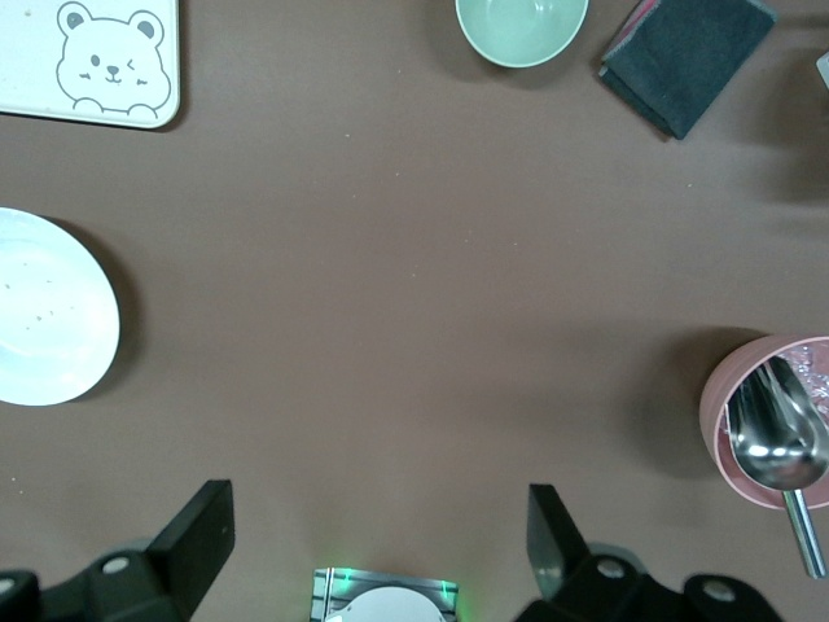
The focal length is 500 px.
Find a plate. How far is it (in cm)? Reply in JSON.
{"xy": [45, 311], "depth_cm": 57.4}
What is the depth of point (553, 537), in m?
0.120
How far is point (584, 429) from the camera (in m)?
0.613
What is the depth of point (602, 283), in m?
0.567
